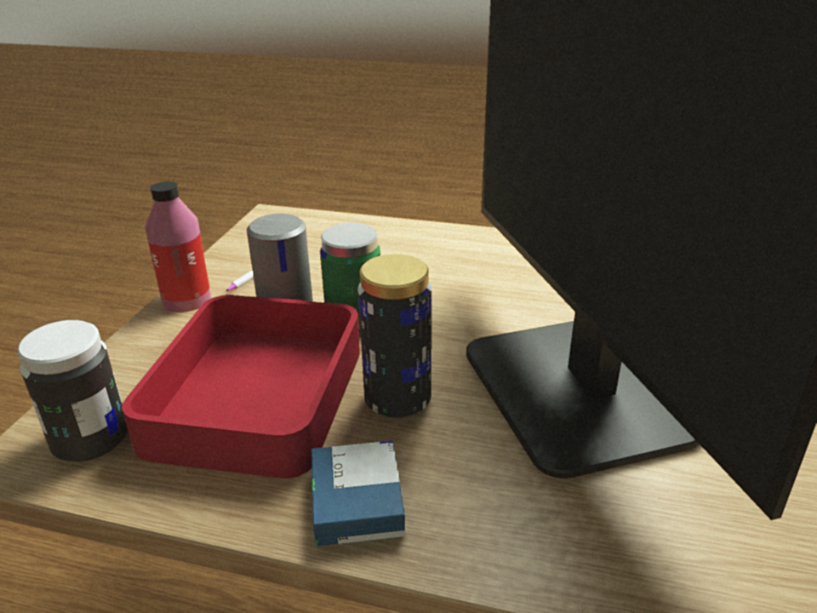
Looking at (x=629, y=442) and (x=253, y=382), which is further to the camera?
(x=253, y=382)

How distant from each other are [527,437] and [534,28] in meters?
0.385

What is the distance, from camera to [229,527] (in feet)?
1.908

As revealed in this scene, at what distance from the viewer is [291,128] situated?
377.7 centimetres

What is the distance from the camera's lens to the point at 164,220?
813 millimetres

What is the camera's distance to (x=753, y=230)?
1.438 feet

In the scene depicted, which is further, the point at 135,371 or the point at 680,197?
the point at 135,371

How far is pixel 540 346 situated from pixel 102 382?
443 millimetres

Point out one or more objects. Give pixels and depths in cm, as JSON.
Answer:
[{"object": "bin", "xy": [246, 386], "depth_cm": 73.7}, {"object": "can", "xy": [280, 257], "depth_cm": 78.0}]

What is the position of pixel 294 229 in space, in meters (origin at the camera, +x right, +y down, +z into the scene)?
(-0.126, -0.085, 0.781)

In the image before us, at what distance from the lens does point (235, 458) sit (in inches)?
24.61

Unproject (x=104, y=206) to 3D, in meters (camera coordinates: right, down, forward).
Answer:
(-1.250, -0.411, 2.915)

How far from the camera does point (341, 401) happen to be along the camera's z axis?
0.718 meters

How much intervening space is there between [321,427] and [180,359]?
184mm

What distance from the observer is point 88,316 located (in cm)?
218.9

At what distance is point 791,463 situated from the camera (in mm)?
440

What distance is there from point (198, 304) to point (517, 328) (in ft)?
1.273

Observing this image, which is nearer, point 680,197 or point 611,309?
point 680,197
